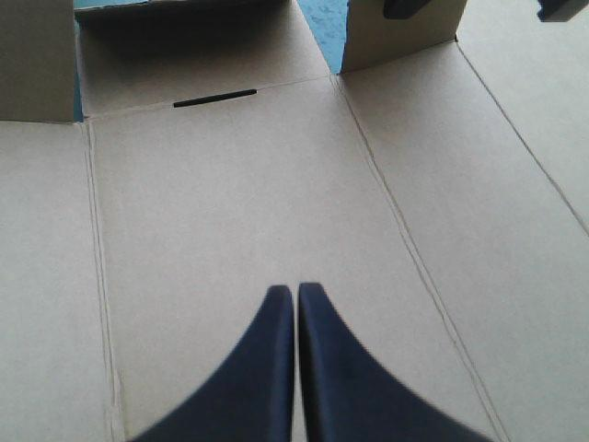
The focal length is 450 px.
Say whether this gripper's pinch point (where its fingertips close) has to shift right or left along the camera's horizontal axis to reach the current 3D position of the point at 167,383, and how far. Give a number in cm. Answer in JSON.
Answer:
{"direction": "left", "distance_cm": 6.9}

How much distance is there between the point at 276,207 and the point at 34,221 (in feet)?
0.51

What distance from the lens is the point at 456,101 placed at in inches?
14.75

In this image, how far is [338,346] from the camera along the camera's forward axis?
0.09m

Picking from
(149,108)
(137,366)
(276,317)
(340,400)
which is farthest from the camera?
(149,108)

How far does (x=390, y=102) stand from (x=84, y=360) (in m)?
0.28

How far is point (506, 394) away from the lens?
0.852ft

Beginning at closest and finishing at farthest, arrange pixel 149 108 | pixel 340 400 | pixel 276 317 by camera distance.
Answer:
pixel 340 400 → pixel 276 317 → pixel 149 108

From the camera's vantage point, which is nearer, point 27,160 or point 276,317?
point 276,317

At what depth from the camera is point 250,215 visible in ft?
1.00

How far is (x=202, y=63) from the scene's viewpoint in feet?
1.25

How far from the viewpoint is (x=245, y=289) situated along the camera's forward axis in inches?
10.93

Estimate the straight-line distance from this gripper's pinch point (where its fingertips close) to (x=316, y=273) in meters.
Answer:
0.17

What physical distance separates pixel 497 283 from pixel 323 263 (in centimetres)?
11.2

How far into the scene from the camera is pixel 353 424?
61mm

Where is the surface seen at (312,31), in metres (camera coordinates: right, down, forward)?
(0.019, -0.148, 0.406)

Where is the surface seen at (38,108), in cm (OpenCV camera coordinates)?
(-18.7, -6.7, 34.0)

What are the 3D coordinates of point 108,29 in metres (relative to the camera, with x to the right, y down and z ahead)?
(-0.155, -0.143, 0.390)

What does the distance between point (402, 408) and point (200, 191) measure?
26.0 cm

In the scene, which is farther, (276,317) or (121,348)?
(121,348)

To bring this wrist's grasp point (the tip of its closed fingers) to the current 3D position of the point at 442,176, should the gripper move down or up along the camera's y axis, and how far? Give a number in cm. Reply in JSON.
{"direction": "up", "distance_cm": 4.8}

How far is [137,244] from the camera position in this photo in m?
0.29

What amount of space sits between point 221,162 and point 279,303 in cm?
23.1

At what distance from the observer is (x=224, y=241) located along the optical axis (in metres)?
0.29

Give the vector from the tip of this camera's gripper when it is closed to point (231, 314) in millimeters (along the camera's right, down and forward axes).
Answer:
(-37, 37, 149)

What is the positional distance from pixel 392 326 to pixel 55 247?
21.2 cm
